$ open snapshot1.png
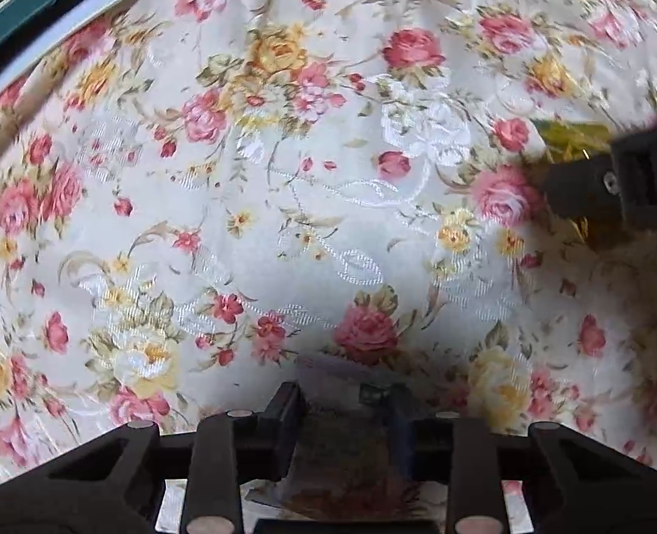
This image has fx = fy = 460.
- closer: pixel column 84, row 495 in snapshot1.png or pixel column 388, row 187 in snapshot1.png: pixel column 84, row 495 in snapshot1.png
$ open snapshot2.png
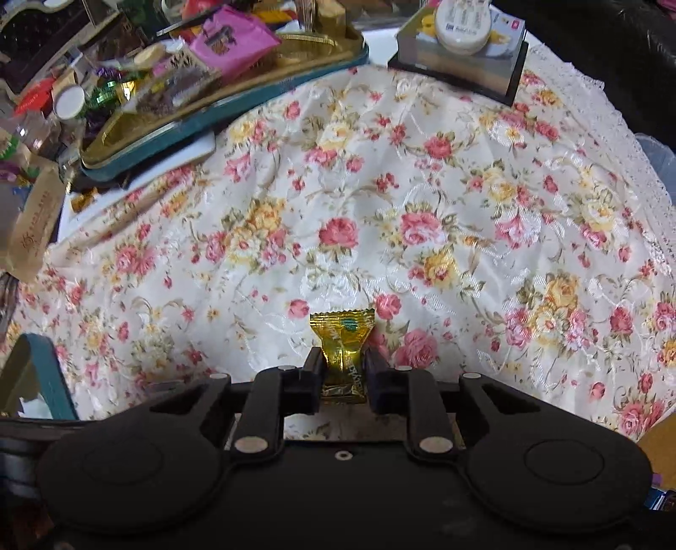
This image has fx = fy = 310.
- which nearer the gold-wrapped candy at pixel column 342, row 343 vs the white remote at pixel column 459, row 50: the gold-wrapped candy
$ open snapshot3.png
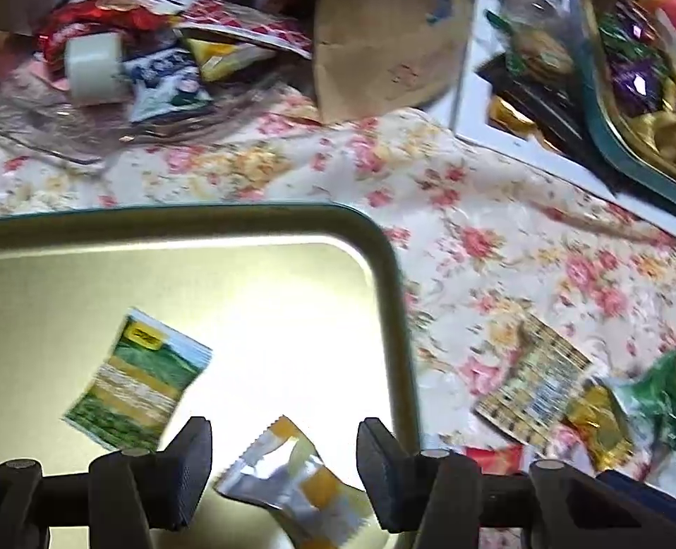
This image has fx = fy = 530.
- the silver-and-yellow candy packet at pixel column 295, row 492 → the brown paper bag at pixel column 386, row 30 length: 0.274 m
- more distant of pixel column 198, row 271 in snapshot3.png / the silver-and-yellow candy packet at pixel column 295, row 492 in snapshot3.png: pixel column 198, row 271 in snapshot3.png
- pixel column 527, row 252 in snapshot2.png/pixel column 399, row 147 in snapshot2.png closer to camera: pixel column 527, row 252 in snapshot2.png
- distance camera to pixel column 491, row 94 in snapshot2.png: 0.233 m
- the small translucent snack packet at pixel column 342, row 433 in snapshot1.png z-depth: 0.164 m
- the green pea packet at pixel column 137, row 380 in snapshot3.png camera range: 0.252 m
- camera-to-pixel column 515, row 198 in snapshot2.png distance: 0.202 m
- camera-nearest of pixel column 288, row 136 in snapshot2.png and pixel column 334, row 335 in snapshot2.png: pixel column 334, row 335 in snapshot2.png
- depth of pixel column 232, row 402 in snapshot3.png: 0.267 m
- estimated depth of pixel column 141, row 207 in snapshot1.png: 0.183 m
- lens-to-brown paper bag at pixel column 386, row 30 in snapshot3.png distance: 0.307 m
